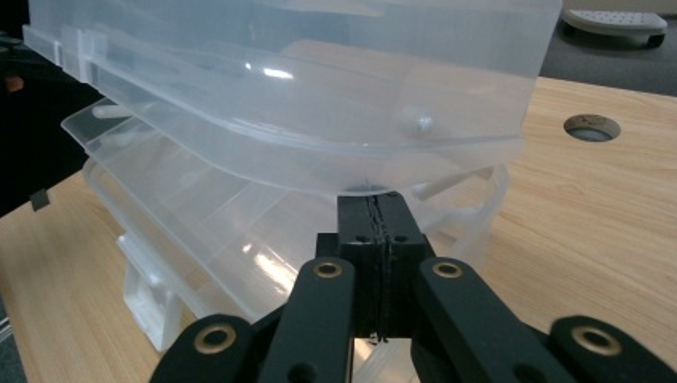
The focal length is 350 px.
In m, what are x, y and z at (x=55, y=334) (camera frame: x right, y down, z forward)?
(-0.255, 0.129, 0.311)

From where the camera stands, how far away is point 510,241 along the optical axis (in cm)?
28.6

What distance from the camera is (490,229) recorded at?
295 millimetres

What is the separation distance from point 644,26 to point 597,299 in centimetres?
169.5

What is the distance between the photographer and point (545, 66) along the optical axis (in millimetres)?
1475

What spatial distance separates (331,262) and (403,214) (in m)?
0.03

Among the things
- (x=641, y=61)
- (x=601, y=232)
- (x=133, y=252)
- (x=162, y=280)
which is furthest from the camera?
(x=641, y=61)

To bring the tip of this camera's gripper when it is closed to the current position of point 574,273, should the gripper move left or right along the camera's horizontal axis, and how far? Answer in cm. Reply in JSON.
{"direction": "right", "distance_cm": 16.7}

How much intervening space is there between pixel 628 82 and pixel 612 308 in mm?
1468

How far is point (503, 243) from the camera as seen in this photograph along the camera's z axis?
0.29m

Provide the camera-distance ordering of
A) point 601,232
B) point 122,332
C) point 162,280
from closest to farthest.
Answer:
point 162,280, point 601,232, point 122,332

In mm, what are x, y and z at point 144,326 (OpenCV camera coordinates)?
(-132, 92, 235)

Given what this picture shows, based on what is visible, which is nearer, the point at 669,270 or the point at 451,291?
the point at 451,291

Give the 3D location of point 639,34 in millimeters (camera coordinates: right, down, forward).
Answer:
(1222, -637, 1400)

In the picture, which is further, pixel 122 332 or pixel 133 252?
pixel 122 332

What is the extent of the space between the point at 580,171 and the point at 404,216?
30.8 centimetres

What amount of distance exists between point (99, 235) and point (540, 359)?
0.47 meters

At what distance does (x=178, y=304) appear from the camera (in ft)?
0.70

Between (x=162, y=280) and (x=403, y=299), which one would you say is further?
(x=162, y=280)

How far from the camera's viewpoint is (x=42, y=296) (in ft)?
1.14

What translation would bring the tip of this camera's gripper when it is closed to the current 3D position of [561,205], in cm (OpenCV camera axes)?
(18.6, 0.6, 18.9)

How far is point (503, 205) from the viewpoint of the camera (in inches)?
12.34

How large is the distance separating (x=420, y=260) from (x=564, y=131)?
0.37 meters

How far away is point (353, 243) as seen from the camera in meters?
0.08

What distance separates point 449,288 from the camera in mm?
67

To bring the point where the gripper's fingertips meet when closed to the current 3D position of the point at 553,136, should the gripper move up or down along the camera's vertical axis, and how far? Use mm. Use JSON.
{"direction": "up", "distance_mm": 64}

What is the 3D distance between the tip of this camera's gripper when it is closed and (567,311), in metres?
0.21
